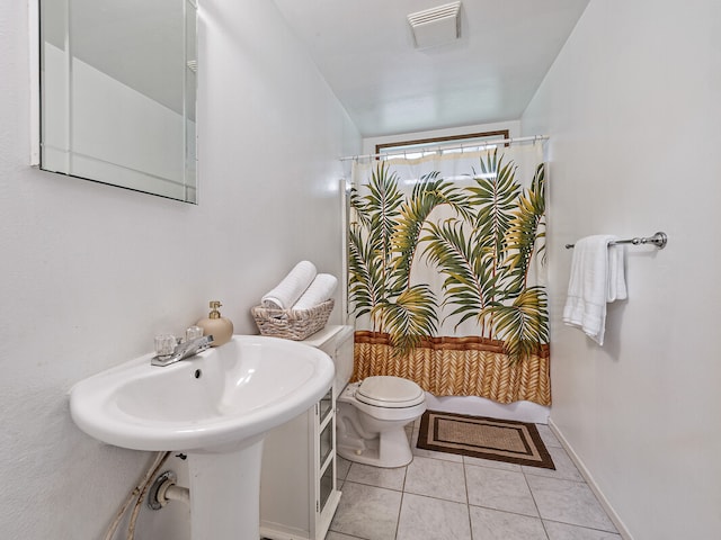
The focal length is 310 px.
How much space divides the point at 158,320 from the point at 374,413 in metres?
1.21

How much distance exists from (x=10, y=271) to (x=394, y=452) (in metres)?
1.75

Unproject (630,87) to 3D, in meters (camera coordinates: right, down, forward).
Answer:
(1.04, -0.71, 1.22)

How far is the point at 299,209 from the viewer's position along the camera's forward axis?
1701 millimetres

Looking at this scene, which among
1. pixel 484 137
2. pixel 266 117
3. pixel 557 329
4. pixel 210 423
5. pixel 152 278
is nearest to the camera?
pixel 210 423

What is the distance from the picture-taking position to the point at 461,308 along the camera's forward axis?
7.30 feet

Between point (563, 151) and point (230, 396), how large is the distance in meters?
2.10

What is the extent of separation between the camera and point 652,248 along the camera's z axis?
111 cm

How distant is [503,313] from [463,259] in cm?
45

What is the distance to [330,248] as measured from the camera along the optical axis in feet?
7.11

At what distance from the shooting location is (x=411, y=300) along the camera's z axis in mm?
2318

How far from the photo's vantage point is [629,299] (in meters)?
1.24

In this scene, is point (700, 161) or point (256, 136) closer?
point (700, 161)

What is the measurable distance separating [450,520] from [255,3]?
93.6 inches

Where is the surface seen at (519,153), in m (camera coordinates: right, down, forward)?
(1.08, -0.79, 2.13)

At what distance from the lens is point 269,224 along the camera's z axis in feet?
4.64

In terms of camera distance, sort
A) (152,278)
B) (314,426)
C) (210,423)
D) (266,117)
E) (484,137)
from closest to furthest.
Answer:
(210,423)
(152,278)
(314,426)
(266,117)
(484,137)

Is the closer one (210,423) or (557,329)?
(210,423)

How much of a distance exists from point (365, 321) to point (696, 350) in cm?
179

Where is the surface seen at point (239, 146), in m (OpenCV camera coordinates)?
(-0.47, -0.48, 1.22)

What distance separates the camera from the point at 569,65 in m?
1.73

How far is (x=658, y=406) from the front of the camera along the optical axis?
1.07 metres

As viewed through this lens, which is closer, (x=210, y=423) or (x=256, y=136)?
(x=210, y=423)
